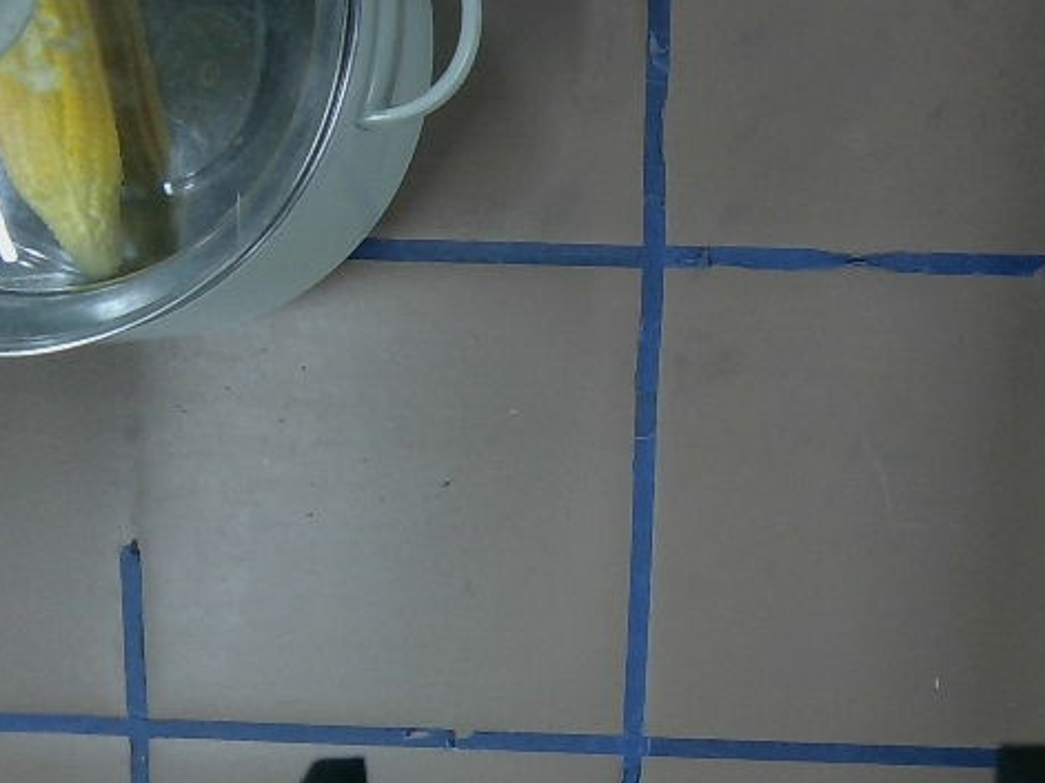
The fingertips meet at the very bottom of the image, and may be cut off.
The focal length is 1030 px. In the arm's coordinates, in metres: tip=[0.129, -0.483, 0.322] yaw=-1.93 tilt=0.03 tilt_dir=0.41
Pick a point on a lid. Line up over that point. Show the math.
Lid: at (94, 156)
Going straight down, the gripper lands at: (642, 463)
Gap right in the image ≈ -0.205 m
Gap up in the image ≈ 0.134 m
Image right, in the arm's axes = (cos(yaw), sin(yaw)) = (cos(-1.93), sin(-1.93)) = (-0.352, -0.936)
Image up, in the arm's axes = (-sin(yaw), cos(yaw)) = (0.936, -0.352)
Move = gap right × image right + gap up × image up = -0.205 × (-0.352, -0.936) + 0.134 × (0.936, -0.352) = (0.198, 0.145) m
Goal = tip + move = (0.129, -0.483) + (0.198, 0.145) = (0.327, -0.338) m
Length of the move = √(0.198² + 0.145²) = 0.245 m
Lined up already (within 0.02 m)? 0.245 ≥ 0.02, so no
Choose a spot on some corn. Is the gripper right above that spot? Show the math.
Corn: at (45, 100)
Going straight down, the gripper lands at: (642, 463)
Gap right in the image ≈ -0.217 m
Gap up in the image ≈ 0.154 m
Image right, in the arm's axes = (cos(yaw), sin(yaw)) = (cos(-1.93), sin(-1.93)) = (-0.352, -0.936)
Image up, in the arm's axes = (-sin(yaw), cos(yaw)) = (0.936, -0.352)
Move = gap right × image right + gap up × image up = -0.217 × (-0.352, -0.936) + 0.154 × (0.936, -0.352) = (0.221, 0.149) m
Goal = tip + move = (0.129, -0.483) + (0.221, 0.149) = (0.350, -0.334) m
Length of the move = √(0.221² + 0.149²) = 0.267 m
Lined up (within 0.02 m)? 0.267 ≥ 0.02, so no
